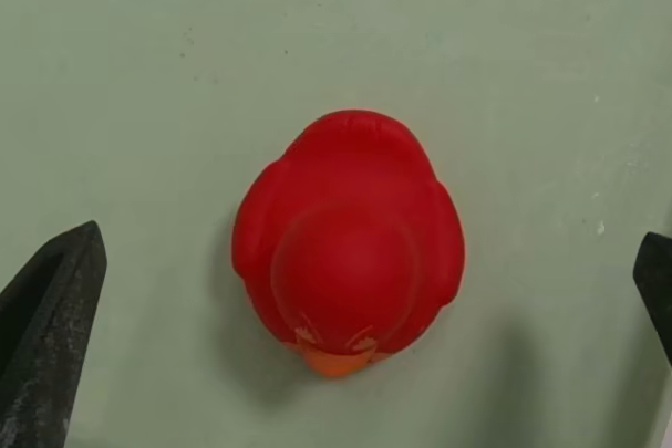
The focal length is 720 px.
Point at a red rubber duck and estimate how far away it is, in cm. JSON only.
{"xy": [348, 242], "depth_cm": 12.0}
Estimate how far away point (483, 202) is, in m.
0.162
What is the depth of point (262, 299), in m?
0.142
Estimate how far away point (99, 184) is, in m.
0.165
